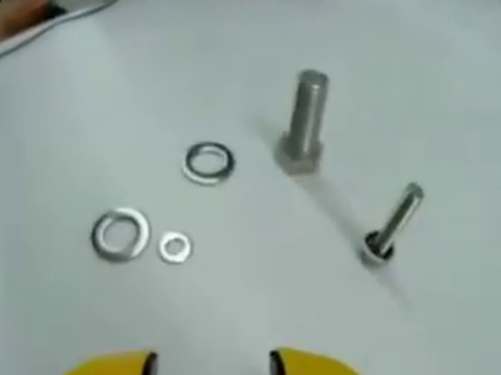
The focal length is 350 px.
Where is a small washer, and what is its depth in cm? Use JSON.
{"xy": [204, 178], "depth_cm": 22.7}
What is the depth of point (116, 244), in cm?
20.2
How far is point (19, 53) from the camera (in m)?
0.368
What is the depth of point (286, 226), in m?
0.202
